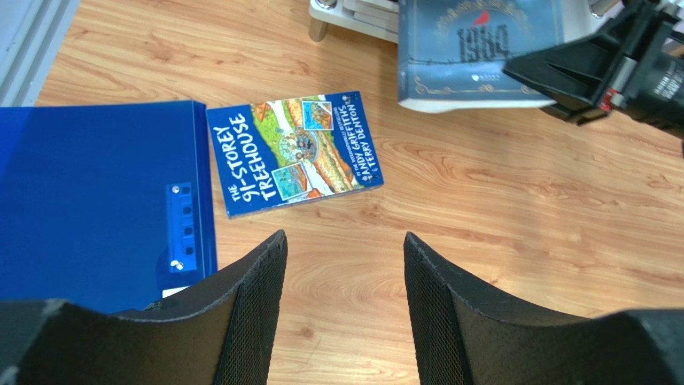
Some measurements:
Input: If you number the objects in this photo along a horizontal line so that the blue cartoon-covered book near x=293, y=153 gets a larger number than the large blue folder near x=88, y=200, do you start counting from the right or left?
Output: left
Input: Seen from the camera, is the motion left or right when the hand shifts sideways from where the blue cartoon-covered book near x=293, y=153 is to where the large blue folder near x=88, y=200 is?
Output: left
